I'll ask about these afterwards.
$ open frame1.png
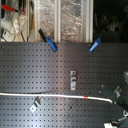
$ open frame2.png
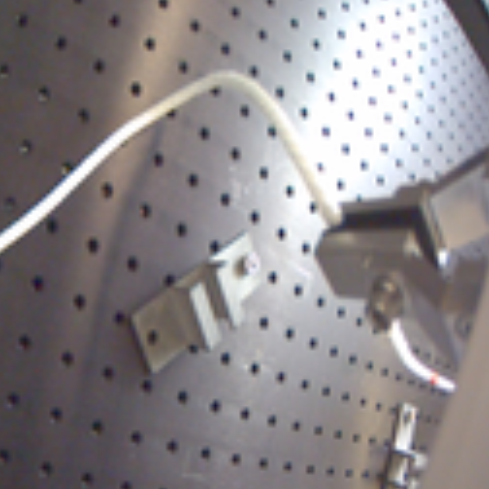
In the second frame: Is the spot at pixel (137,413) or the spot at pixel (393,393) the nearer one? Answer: spot at pixel (137,413)
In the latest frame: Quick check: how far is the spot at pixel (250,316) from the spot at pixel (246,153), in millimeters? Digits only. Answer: 83
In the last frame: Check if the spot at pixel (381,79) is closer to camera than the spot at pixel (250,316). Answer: nope
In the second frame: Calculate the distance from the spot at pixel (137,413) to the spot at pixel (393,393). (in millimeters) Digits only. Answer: 251
